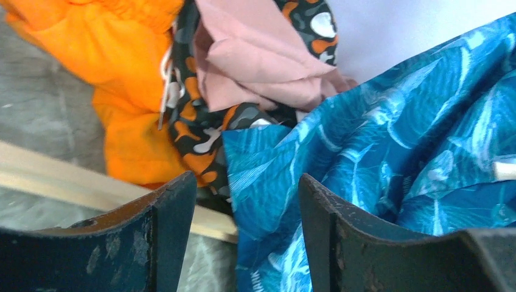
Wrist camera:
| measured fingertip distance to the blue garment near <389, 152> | 0.18 m. |
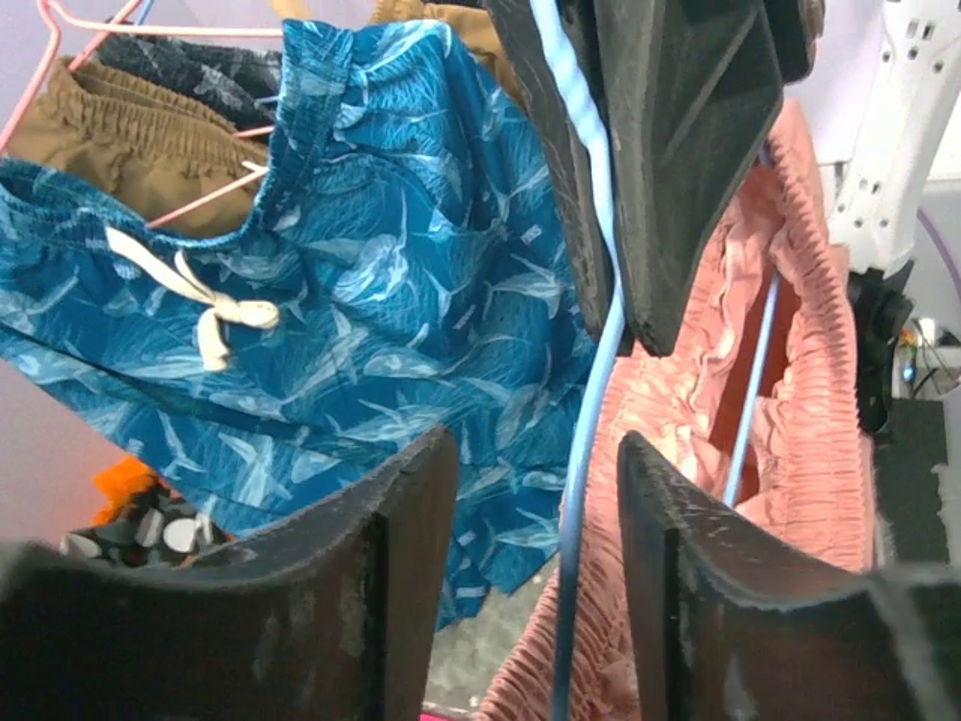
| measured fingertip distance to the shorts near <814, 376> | 0.12 m. |
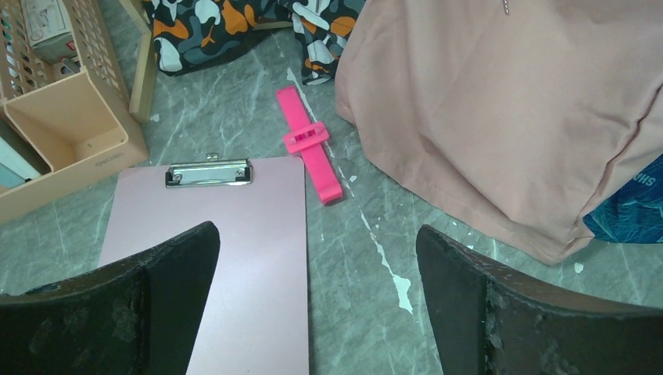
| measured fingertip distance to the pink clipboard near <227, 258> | 0.23 m. |
